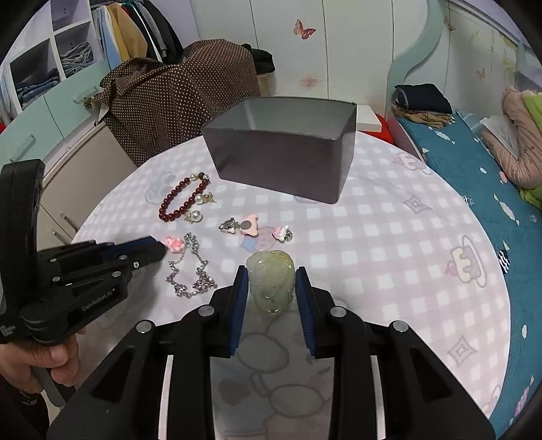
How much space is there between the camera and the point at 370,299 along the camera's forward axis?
128 mm

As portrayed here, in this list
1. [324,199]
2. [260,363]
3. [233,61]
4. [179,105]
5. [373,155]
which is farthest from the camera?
[233,61]

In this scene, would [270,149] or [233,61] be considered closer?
[270,149]

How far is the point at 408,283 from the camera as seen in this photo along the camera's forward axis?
0.416 ft

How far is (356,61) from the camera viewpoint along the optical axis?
2.835 ft

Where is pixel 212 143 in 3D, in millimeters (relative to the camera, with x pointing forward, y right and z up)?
(200, -61, 80)

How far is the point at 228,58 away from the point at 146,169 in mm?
614

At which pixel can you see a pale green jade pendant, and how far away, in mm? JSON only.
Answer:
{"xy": [271, 284], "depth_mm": 120}

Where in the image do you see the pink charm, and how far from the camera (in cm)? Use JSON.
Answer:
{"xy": [174, 244], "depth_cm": 18.7}

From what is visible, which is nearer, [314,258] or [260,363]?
[260,363]

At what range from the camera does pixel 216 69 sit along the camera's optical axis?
56.4 cm

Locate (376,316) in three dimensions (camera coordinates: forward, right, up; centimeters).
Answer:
(11.8, 7.2, -6.6)

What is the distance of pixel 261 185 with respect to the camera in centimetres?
21.6

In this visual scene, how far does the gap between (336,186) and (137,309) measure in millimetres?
209

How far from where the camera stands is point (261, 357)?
4.53 inches

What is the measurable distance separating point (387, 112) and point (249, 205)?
4.201 feet

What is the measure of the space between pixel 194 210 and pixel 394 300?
205 millimetres

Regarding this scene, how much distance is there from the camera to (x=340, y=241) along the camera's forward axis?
162 millimetres

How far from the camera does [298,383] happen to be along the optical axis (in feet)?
0.328
